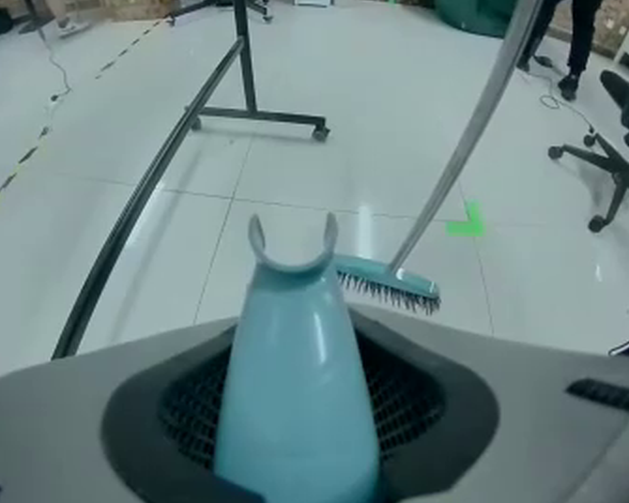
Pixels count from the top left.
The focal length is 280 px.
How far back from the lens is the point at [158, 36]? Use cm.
138.7 cm
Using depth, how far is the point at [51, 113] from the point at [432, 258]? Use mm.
1852 mm
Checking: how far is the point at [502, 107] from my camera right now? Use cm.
120.3 cm
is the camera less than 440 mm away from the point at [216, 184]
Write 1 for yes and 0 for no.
0
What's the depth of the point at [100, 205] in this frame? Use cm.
81.0 cm
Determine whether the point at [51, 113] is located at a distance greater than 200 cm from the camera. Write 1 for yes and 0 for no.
0
